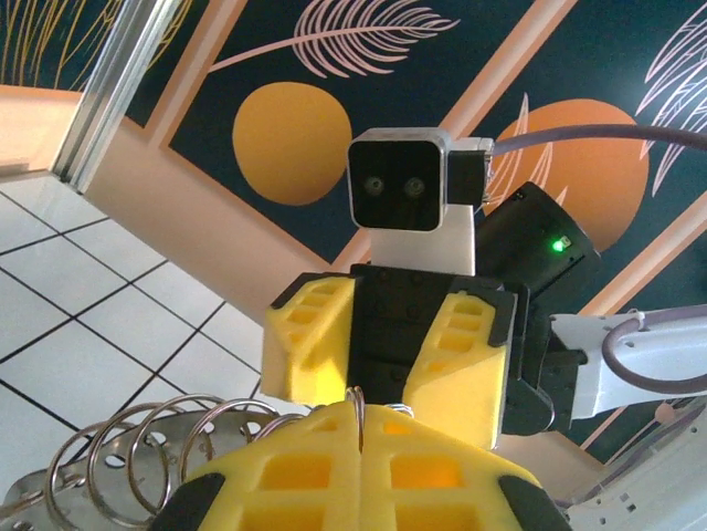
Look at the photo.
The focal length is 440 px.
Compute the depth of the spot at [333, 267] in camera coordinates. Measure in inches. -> The camera sees the spot at [333, 267] at a depth of 27.4 inches.
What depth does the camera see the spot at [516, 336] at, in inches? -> The spot at [516, 336] sits 7.5 inches from the camera.
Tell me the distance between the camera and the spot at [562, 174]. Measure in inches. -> In this image, the depth of the spot at [562, 174] is roughly 24.1 inches.
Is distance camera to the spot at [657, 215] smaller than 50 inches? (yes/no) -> yes
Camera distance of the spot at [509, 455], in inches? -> In this image, the depth of the spot at [509, 455] is roughly 30.2 inches.
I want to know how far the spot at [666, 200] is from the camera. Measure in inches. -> The depth at the spot at [666, 200] is 24.0 inches.
